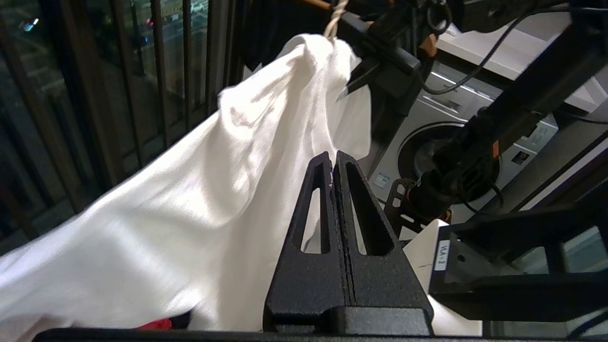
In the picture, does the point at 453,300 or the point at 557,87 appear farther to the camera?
the point at 557,87

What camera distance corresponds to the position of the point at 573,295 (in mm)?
217

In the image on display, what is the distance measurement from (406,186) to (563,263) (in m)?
0.440

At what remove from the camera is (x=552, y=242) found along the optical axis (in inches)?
10.58

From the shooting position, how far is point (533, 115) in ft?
1.503

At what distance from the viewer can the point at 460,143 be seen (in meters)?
0.559

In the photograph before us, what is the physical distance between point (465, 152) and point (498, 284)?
35.9 cm

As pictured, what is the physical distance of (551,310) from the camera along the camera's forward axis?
0.751 feet

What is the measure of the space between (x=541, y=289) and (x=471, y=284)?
47 millimetres

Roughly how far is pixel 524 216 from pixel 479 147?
276 mm

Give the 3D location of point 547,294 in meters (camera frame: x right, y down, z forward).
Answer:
(0.179, 0.089, 0.225)

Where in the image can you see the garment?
(190,199)

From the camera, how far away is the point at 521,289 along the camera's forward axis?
0.767ft

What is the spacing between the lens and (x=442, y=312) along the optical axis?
27.4cm

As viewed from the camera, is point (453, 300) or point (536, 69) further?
point (536, 69)

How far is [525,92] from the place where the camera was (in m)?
0.451

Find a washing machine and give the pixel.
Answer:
(427, 142)

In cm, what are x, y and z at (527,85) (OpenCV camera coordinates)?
(32.3, -12.9, 44.6)

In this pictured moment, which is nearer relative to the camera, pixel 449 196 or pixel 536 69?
pixel 536 69
